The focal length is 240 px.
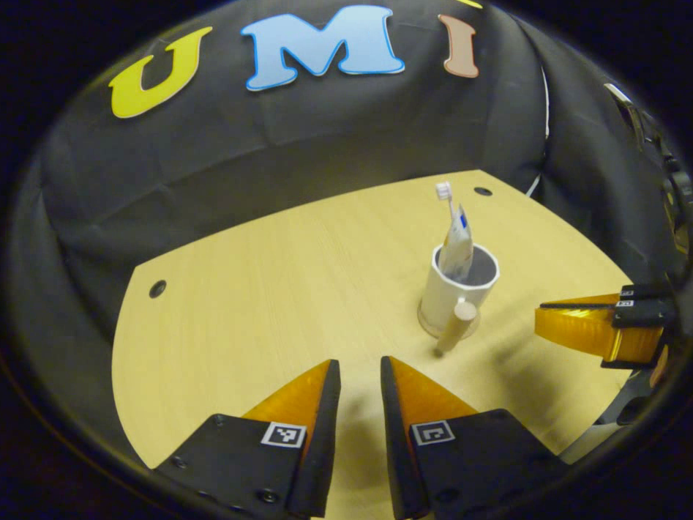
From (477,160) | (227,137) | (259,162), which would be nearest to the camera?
(227,137)

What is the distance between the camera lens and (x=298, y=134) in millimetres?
430

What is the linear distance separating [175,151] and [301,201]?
0.348 meters

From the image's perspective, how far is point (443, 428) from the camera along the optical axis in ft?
0.187

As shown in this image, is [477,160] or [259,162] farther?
[477,160]

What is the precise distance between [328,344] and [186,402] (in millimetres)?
249

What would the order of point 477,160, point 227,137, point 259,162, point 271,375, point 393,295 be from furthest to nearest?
point 477,160, point 259,162, point 227,137, point 393,295, point 271,375

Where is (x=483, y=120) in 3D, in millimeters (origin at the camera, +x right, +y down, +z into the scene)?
(380, -453, 465)

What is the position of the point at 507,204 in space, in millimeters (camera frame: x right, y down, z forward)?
(407, -162, 479)

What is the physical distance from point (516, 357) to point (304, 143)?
0.582m

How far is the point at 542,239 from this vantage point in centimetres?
36.7

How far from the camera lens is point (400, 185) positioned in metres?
0.586

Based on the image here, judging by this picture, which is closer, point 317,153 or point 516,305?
point 516,305

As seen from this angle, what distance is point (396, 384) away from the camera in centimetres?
10.2

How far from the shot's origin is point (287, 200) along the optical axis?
1.771ft

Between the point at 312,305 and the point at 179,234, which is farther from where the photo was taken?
the point at 179,234

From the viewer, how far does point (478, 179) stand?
1.971 ft

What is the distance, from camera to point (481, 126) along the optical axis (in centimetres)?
48.1

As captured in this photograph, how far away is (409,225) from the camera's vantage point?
1.466ft

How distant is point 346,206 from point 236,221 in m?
0.279

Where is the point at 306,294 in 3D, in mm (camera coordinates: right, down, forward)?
(-59, 57, 341)

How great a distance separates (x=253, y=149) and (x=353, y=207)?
0.892 feet

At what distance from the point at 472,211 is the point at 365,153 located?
11.45 inches
